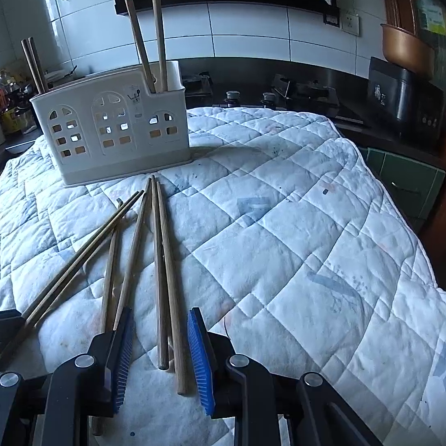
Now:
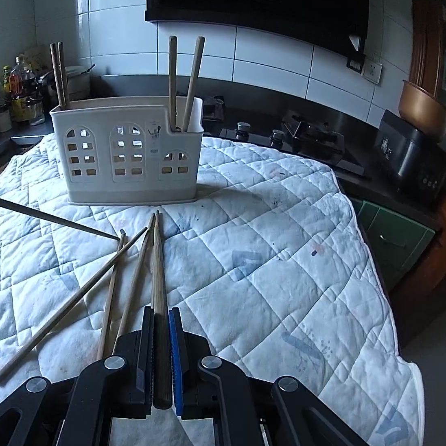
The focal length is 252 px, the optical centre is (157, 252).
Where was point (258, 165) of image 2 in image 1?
[252, 123]
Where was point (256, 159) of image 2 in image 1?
[249, 119]
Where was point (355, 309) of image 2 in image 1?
[381, 241]
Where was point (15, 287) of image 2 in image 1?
[14, 273]
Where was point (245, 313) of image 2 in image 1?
[261, 256]
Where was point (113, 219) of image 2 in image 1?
[109, 191]
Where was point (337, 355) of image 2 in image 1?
[373, 291]
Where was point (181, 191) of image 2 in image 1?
[174, 154]
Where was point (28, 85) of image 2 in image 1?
[14, 96]
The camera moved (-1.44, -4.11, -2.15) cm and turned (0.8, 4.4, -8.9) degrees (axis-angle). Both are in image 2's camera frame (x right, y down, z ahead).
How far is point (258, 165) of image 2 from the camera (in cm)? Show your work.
In image 1: (252, 123)
Lens distortion: too large to triangulate
Depth by eye ≈ 46.3 cm
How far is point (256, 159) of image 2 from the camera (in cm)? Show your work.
In image 1: (249, 119)
Lens distortion: too large to triangulate
Depth by eye ≈ 48.0 cm
